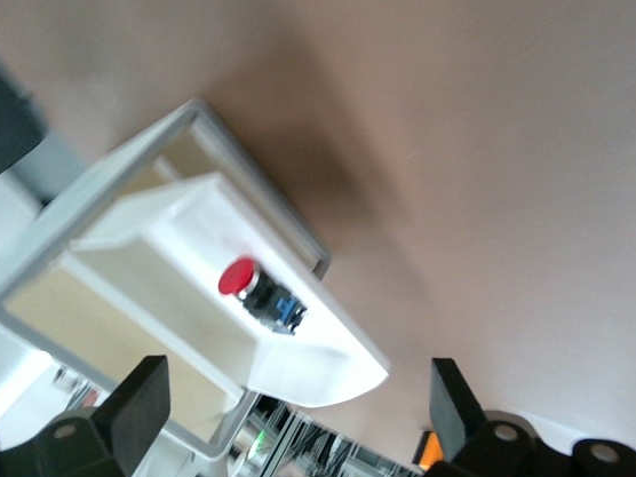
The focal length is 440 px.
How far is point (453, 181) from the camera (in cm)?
41.1
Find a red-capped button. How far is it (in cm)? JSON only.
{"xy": [238, 275], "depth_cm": 39.9}
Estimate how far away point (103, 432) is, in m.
0.111
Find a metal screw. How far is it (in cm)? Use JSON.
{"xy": [602, 452], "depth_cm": 9.5}
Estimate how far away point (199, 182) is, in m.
0.327
